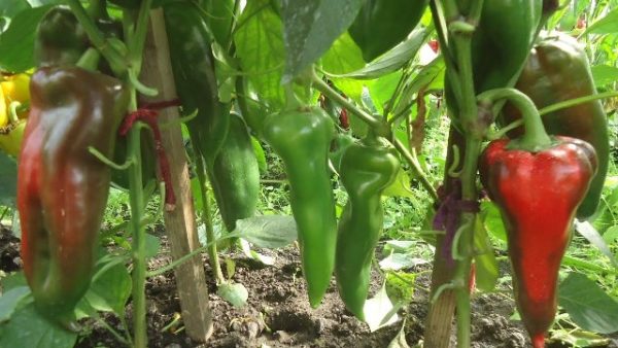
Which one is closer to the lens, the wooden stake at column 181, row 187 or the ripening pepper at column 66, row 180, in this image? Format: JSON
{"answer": "ripening pepper"}
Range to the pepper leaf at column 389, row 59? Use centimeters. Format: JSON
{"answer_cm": 71.8}
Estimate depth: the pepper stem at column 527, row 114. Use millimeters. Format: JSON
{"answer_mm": 591}
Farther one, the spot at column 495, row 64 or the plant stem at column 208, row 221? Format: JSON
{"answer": "plant stem at column 208, row 221"}
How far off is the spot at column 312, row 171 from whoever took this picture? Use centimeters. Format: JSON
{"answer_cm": 67.0}
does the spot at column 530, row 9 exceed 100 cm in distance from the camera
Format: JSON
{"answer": false}
